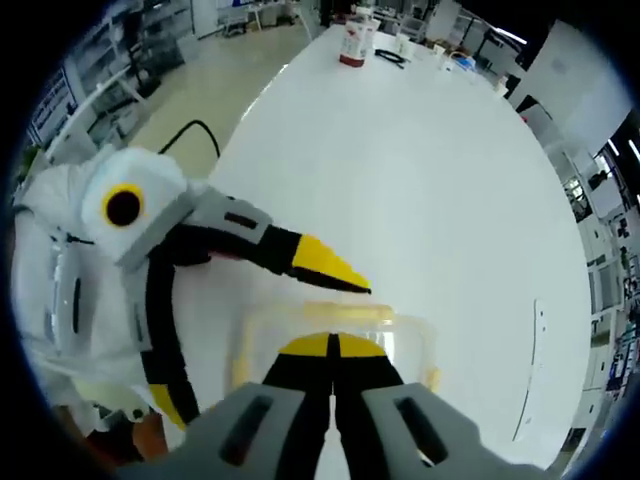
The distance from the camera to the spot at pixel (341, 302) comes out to 7.8 inches.
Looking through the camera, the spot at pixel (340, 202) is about 9.5 inches away.
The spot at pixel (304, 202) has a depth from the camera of 9.2 inches.
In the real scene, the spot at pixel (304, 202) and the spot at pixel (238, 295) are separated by 4.9 inches, point to point.
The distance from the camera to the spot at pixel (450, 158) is 12.1 inches.
